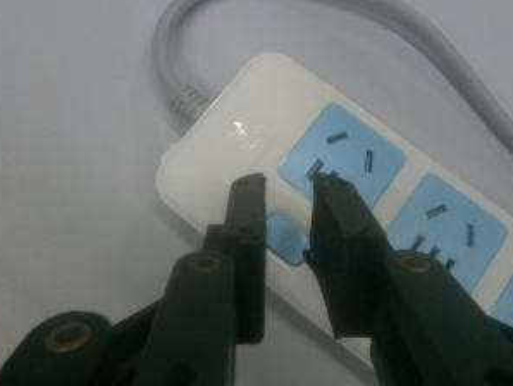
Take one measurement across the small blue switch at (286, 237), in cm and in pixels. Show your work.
Physical span ≈ 1.3 cm
Opposite edges: (277, 256), (295, 220)
Apparent span = √((295 - 277)² + (256 - 220)²) = 40 px
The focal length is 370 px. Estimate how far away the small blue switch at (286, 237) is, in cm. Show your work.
Depth = focal length × physical span / apparent span = 370 × 1.3 / 40 = 12.0 cm
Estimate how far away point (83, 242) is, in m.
0.150
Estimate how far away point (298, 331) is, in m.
0.146
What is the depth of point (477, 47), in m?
0.173
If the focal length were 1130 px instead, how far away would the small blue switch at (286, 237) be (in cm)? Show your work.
Depth = focal length × physical span / apparent span = 1130 × 1.3 / 40 = 36.7 cm
